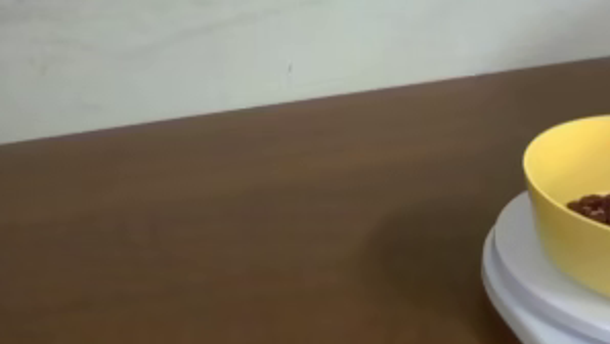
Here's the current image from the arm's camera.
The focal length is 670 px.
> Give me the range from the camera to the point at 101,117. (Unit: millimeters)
600
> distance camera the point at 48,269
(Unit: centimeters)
41.3
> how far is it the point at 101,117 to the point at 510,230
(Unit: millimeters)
384
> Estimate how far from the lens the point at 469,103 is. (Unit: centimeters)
61.8
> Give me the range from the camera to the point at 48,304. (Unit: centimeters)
38.2
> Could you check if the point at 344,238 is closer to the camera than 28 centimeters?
No.
